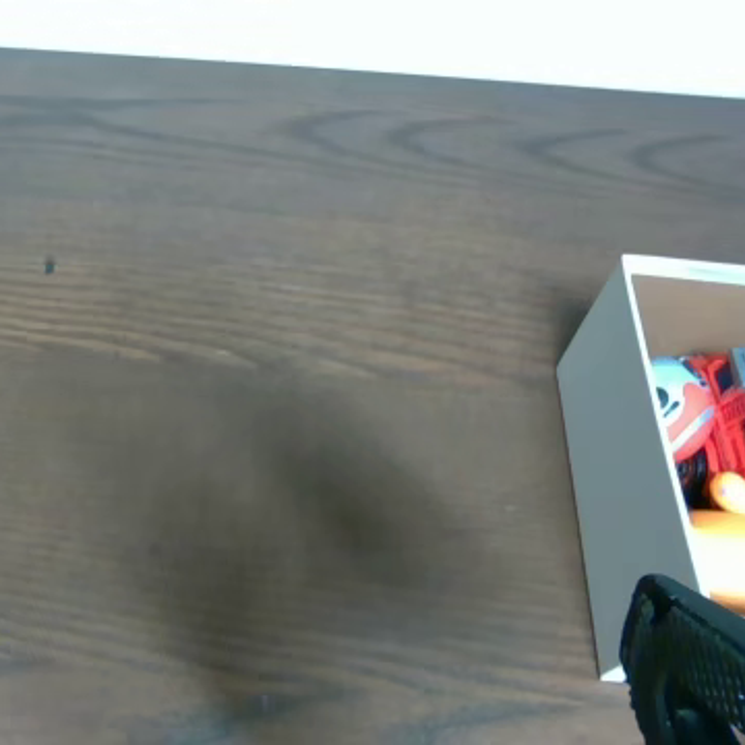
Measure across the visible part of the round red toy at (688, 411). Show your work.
Real span ~ 4.8 cm
Edge pixels: (671, 358), (701, 449)
Apparent span = sqrt((701 - 671)**2 + (449 - 358)**2) = 96 px
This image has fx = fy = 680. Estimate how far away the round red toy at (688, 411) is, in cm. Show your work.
Distance from the camera = focal length * real span / apparent span = 680 * 4.8 / 96 = 34.0 cm
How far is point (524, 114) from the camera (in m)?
0.584
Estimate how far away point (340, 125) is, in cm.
56.6
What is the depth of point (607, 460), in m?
0.333
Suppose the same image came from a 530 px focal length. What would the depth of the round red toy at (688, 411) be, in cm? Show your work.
Distance from the camera = focal length * real span / apparent span = 530 * 4.8 / 96 = 26.5 cm
